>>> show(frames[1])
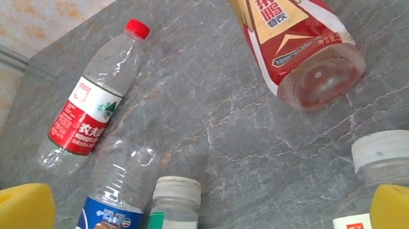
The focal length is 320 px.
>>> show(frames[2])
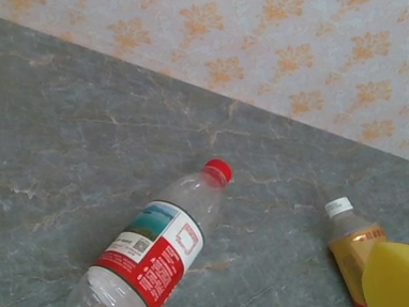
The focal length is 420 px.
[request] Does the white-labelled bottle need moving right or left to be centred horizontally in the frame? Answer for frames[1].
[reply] Right
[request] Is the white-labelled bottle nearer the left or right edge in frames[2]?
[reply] Left
